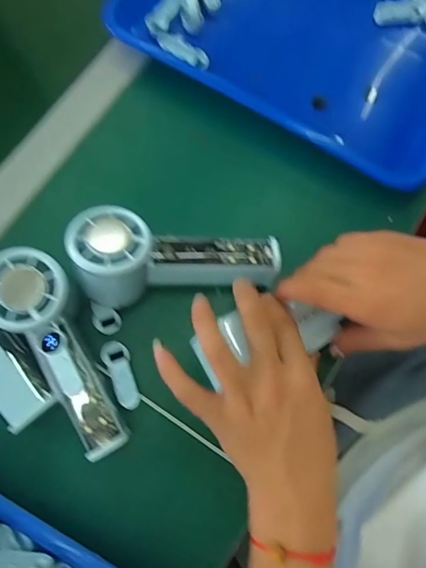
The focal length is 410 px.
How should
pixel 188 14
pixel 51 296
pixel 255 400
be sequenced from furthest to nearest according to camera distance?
pixel 188 14 > pixel 51 296 > pixel 255 400

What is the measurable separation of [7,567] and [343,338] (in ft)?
0.869

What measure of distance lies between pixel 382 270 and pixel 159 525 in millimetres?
237

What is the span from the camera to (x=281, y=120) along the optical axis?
35.7cm

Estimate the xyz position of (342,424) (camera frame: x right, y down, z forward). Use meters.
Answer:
(0.119, 0.129, 0.378)

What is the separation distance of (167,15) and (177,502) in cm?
43.8

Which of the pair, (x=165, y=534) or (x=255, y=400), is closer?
(x=255, y=400)

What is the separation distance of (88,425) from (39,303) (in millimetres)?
91

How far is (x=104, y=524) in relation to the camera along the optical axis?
28.4 cm

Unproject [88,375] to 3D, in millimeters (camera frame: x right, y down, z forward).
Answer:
(-88, 65, 290)

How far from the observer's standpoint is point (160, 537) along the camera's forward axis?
0.292 meters

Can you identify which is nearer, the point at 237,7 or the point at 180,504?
the point at 180,504

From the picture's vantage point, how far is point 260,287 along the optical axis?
337mm

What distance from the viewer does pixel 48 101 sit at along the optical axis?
1.372 metres

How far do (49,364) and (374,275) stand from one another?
22.4 centimetres

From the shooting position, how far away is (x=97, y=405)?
0.939 feet

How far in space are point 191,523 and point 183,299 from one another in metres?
0.171

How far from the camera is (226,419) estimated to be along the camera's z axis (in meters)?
0.250

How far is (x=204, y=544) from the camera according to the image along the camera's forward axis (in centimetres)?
29.9

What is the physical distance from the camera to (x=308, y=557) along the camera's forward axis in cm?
22.9

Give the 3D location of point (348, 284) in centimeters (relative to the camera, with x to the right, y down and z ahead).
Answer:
(8.8, 0.0, 26.8)

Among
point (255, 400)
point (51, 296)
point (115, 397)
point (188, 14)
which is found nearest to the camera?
point (255, 400)
